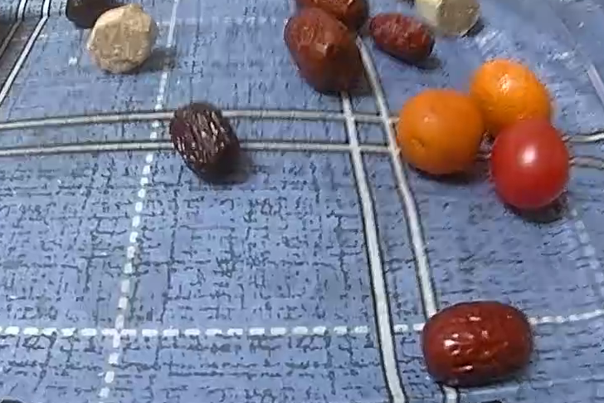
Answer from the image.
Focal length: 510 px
Input: In image coordinates where x increases rightward, what sign, positive or negative, does the horizontal displacement from the wrinkled red date at <470, 342> to the dark date at <203, 135> have?
Output: Negative
Input: Which way does the dark date at <203, 135> slide in the picture if it's pulled toward the red tomato at <530, 159>, right or left?
Output: Right
Input: Going from the top of the image toward the bottom, which do you get to later: the wrinkled red date at <470, 342> or the red tomato at <530, 159>?
Output: The wrinkled red date
